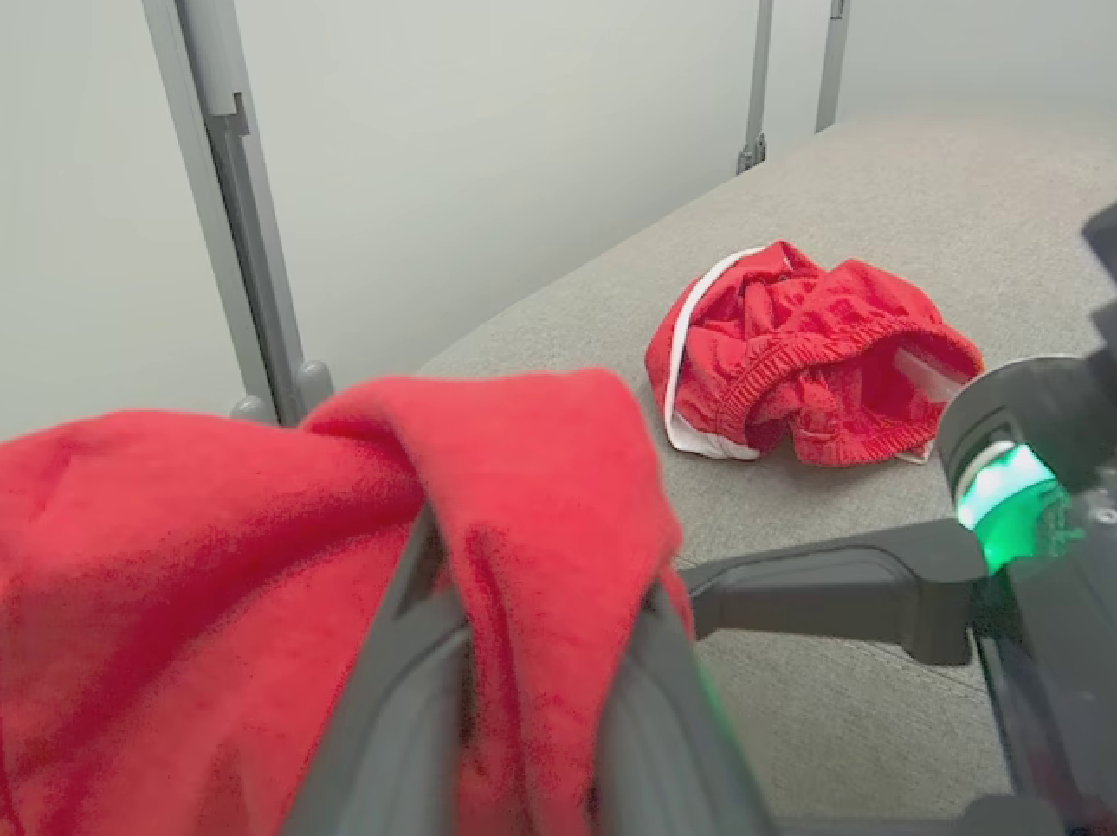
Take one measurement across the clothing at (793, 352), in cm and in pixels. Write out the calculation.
Actual size ~ 17.6 cm
Edges: (650, 343), (982, 365)
Apparent size = sqrt((982 - 650)**2 + (365 - 343)**2) = 333 px
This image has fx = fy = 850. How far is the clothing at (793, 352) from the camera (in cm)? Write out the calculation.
Depth = focal length * actual size / apparent size = 850 * 17.6 / 333 = 44.9 cm
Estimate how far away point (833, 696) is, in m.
0.389
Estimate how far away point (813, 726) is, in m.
0.395
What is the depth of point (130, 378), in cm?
68.5
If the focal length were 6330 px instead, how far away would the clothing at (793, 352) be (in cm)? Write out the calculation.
Depth = focal length * actual size / apparent size = 6330 * 17.6 / 333 = 334.6 cm
